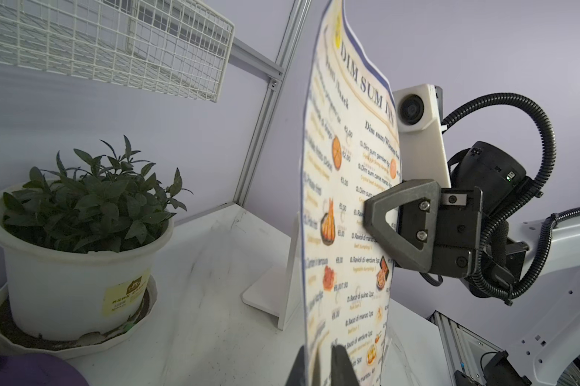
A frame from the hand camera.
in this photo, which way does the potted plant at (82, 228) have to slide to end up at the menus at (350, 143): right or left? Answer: right
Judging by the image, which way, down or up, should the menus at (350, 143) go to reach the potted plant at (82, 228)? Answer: down
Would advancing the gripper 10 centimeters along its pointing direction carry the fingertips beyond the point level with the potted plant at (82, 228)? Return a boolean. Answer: False
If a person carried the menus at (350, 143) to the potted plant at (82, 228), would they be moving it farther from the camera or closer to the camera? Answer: farther
